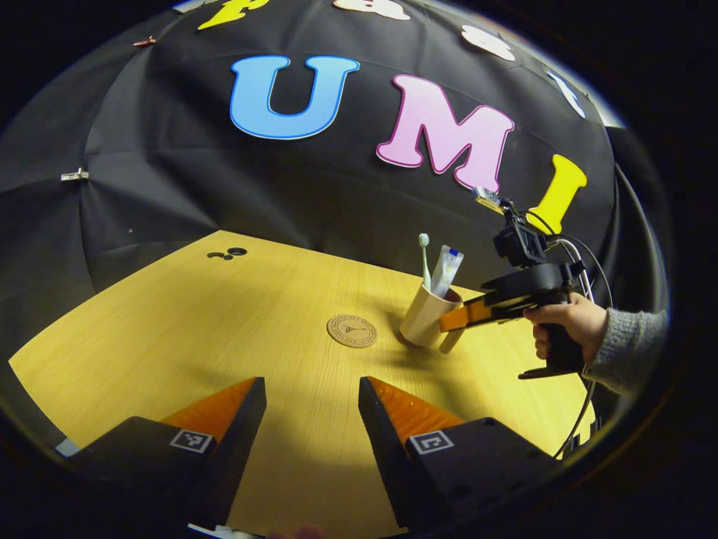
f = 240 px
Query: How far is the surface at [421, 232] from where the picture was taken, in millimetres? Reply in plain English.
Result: The depth is 658 mm.
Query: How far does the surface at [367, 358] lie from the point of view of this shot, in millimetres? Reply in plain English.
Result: Somewhere near 332 mm.
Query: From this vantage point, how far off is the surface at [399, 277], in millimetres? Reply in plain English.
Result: About 692 mm.
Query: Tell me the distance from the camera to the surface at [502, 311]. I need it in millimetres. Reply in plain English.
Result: Somewhere near 265 mm.
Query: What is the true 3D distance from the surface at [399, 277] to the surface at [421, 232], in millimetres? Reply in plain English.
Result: Around 160 mm, point to point.
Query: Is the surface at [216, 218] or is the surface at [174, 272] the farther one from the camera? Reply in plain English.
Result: That would be the surface at [216, 218].
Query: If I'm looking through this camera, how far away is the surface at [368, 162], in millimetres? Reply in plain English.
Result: It's roughly 546 mm from the lens.
